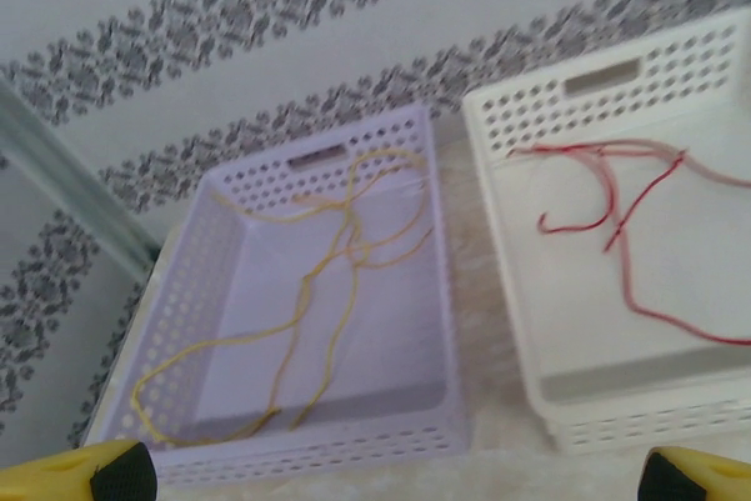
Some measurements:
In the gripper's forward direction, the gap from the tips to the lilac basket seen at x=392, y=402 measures 22.6 centimeters.
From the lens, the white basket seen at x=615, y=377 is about 32.8 centimeters away.
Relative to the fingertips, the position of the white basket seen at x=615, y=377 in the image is higher.
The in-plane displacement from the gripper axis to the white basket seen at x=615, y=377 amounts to 14.8 centimeters right and 12.6 centimeters down.
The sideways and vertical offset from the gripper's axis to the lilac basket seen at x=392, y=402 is 0.1 centimeters left and 16.8 centimeters down.
